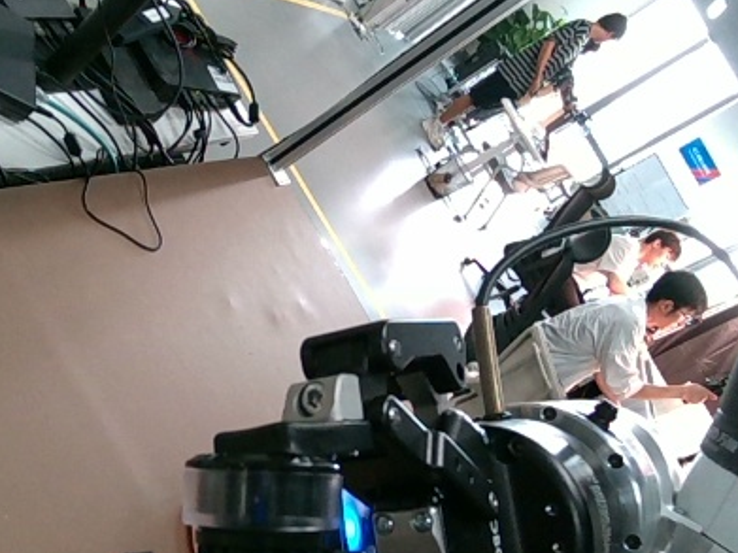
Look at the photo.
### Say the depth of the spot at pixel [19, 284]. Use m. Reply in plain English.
Measured from the camera, the spot at pixel [19, 284] is 0.744m away.

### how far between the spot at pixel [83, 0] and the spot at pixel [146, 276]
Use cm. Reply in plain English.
The direct distance between the spot at pixel [83, 0] and the spot at pixel [146, 276] works out to 47.9cm.

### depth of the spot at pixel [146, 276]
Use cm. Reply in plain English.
From the viewpoint of this photo, the spot at pixel [146, 276] is 93.8cm away.

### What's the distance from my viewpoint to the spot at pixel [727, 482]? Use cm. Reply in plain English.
The spot at pixel [727, 482] appears at a camera distance of 30.0cm.

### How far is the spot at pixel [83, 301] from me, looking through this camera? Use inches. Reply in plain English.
The spot at pixel [83, 301] is at a depth of 32.1in.

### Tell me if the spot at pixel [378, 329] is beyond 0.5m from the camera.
Nope

